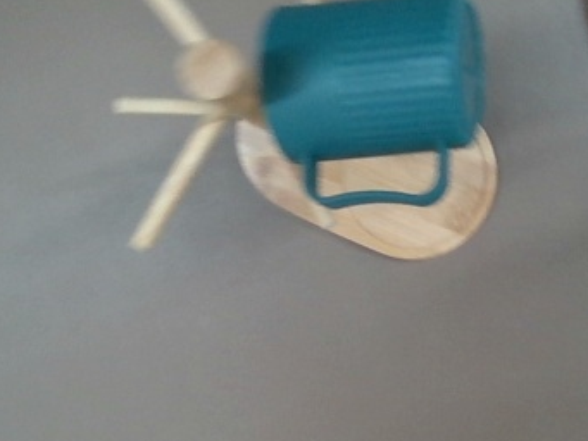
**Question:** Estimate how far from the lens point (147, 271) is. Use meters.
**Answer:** 0.592 meters

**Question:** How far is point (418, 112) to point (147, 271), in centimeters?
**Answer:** 34.7 centimeters

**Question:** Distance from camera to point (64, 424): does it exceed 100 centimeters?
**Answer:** No

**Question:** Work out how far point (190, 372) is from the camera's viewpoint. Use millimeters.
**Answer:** 593 millimeters

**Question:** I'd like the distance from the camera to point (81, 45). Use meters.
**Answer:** 0.584 meters

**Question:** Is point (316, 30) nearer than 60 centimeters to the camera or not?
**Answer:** Yes

